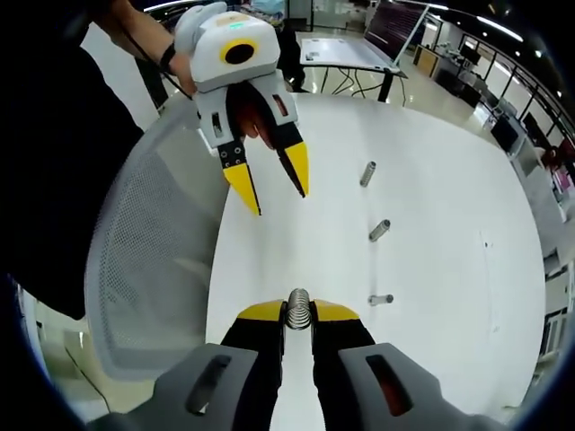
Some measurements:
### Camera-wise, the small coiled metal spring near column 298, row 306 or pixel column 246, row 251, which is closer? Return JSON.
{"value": "small coiled metal spring near column 298, row 306"}

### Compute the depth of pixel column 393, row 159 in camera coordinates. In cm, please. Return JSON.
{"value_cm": 37}

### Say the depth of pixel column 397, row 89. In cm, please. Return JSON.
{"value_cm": 205}

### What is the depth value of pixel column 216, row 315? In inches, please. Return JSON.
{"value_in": 9}

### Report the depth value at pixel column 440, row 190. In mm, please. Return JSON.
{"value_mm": 338}

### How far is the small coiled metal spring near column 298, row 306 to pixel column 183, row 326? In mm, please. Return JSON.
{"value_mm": 262}

